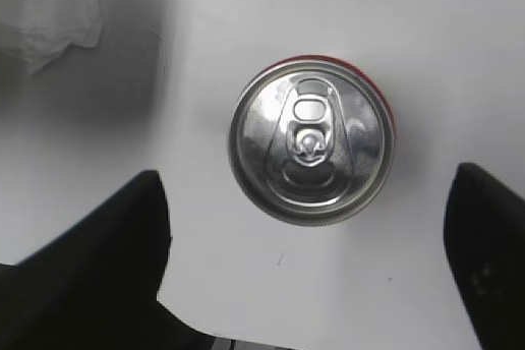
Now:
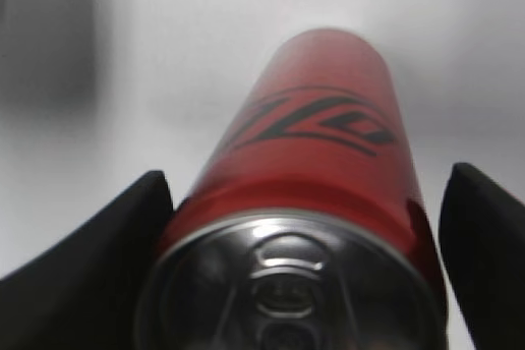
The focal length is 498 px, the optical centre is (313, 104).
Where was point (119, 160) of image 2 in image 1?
[172, 164]
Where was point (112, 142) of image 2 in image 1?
[169, 150]
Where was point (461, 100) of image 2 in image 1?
[432, 119]
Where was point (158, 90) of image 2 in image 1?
[210, 108]
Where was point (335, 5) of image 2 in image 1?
[343, 49]
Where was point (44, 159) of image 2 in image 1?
[113, 163]
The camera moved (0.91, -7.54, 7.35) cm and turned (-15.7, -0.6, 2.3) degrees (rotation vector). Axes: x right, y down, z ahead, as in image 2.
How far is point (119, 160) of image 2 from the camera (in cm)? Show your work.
Same point in image 1: (172, 164)
Lens distortion: small
Corrected for the turn = (172, 164) rotated by (15.7, 0.6, -2.3) degrees = (177, 32)
Disparity in y = 32 - 160 = -128 px
Pixels from centre = 32 - 104 = -72 px
Depth = (focal length * move down - pixels from centre * move ahead) / disparity = (498 * (-7.54) - (-72) * 7.35) / (-128) = (-3754.92 - (-529.2)) / (-128) = -3225.72 / (-128) = 25.2 cm
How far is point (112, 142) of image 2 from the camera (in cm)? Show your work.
Same point in image 1: (169, 150)
Lens distortion: small
Corrected for the turn = (169, 150) rotated by (15.7, 0.6, -2.3) degrees = (172, 18)
Disparity in y = 18 - 142 = -124 px
Pixels from centre = 18 - 104 = -86 px
Depth = (focal length * move down - pixels from centre * move ahead) / disparity = (498 * (-7.54) - (-86) * 7.35) / (-124) = (-3754.92 - (-632.1)) / (-124) = -3122.82 / (-124) = 25.2 cm
